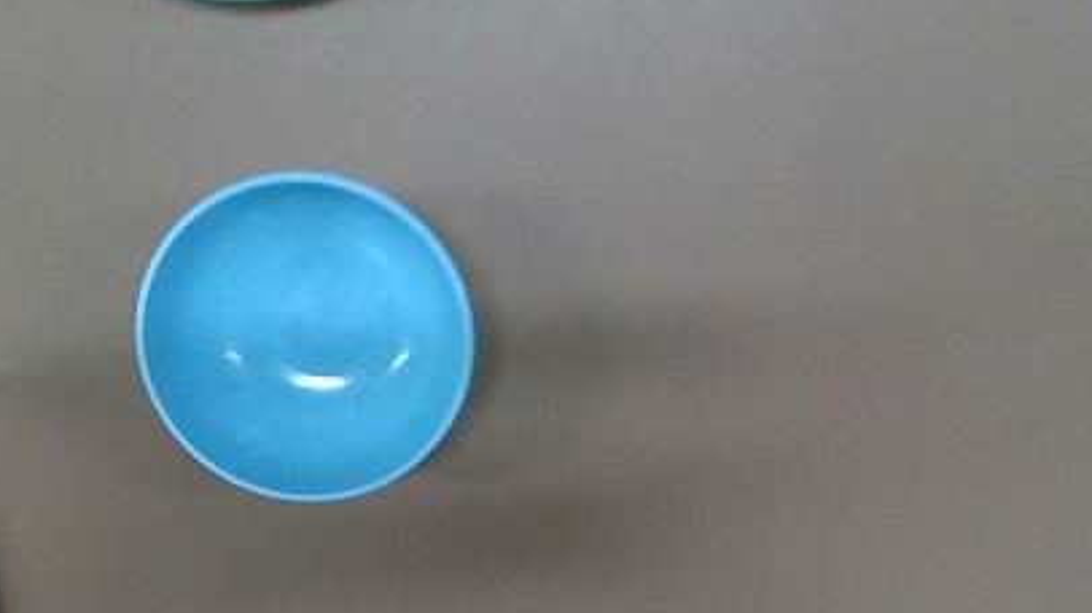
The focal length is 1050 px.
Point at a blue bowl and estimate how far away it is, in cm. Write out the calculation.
Location: (307, 334)
Edges: (138, 337), (472, 337)
Size in pixels = 472 - 138 = 334 px
Real size ≈ 13.4 cm
Distance from the camera = focal length · real size / size in pixels = 1050 · 13.4 / 334 = 42.1 cm
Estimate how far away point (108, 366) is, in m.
0.474
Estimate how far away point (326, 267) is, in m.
0.456
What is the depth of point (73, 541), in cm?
49.4
